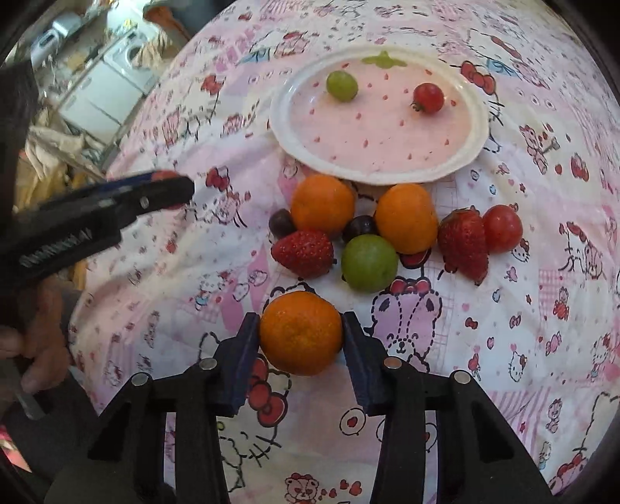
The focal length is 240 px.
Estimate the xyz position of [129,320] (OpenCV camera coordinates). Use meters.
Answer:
(-0.150, 0.054, 0.165)

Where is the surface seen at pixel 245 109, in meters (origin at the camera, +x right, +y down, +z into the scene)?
(-0.064, -0.172, 0.235)

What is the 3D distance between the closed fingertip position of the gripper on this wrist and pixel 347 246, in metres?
0.050

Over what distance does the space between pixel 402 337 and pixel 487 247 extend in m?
0.080

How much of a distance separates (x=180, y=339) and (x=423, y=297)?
164 mm

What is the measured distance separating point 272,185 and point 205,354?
13.9 cm

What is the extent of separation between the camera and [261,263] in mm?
167

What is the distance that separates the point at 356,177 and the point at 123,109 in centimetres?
273.4

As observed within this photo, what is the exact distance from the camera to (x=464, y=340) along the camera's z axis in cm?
10.8

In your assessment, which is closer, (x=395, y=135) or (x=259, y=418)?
(x=259, y=418)

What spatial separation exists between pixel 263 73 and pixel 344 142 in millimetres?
158

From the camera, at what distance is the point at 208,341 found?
0.145 metres

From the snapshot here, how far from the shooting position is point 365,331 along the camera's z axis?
5.18 inches

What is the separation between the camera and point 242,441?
0.126 m

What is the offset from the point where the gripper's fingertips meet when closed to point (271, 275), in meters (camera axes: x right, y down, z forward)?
(-0.020, -0.025, 0.025)

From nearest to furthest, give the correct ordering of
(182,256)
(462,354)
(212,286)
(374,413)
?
1. (374,413)
2. (462,354)
3. (212,286)
4. (182,256)

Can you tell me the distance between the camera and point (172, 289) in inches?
6.98

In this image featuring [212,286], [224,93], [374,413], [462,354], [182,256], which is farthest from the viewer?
[224,93]

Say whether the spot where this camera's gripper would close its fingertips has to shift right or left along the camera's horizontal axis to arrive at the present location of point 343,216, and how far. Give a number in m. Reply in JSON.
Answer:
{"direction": "right", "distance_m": 0.026}

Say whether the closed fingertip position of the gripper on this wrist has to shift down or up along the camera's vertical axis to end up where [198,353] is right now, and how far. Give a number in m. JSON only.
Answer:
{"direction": "down", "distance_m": 0.030}

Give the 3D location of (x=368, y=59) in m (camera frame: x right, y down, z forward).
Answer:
(0.076, -0.220, 0.189)

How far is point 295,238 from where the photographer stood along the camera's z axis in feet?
0.462

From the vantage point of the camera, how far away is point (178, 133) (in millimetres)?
256

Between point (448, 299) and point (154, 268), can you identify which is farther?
point (154, 268)

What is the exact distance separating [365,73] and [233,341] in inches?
10.94

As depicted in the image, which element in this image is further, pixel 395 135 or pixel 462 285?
pixel 395 135

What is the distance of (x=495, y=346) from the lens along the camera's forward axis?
9.8 centimetres
